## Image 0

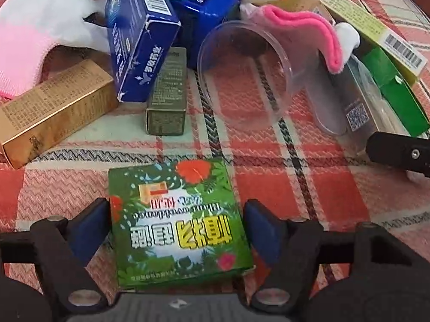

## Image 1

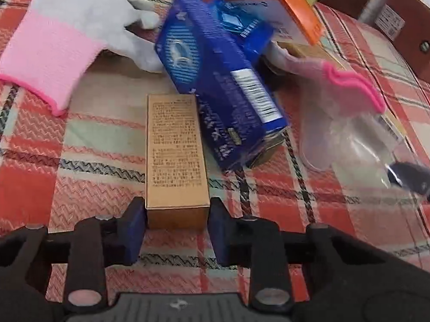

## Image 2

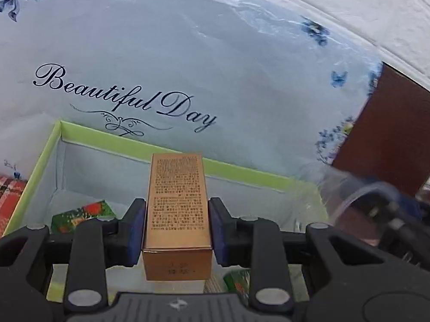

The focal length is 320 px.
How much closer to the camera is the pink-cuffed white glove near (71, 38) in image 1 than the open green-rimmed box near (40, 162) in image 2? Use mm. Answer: 40
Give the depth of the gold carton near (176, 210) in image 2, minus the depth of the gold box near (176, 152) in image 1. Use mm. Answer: -22
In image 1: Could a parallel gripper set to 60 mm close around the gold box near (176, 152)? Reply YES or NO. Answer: YES
